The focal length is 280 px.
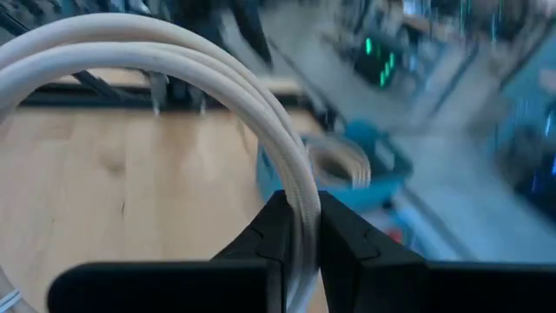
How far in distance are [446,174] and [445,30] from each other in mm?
1636

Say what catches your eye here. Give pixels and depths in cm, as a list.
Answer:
- white coil (299,216): 9.1 cm

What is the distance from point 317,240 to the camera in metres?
0.09

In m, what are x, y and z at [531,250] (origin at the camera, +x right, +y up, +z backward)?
(1.703, -0.641, -1.875)

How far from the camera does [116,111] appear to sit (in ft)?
2.05

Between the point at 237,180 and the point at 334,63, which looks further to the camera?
the point at 334,63

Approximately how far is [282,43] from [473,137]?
2629mm

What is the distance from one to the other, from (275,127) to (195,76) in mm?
27

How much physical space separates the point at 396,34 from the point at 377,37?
8.72 inches

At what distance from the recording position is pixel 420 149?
2.58 metres

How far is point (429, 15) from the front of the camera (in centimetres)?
311.9

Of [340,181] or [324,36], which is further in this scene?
[324,36]

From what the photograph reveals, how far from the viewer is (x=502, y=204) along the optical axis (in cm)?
221.4

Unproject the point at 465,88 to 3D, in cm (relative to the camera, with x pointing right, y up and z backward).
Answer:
(220.2, 78.1, -327.3)

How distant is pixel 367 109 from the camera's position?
116.62 inches

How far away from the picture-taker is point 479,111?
322.3 cm

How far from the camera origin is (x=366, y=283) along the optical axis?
0.193ft

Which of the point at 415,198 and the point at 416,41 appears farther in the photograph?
the point at 416,41
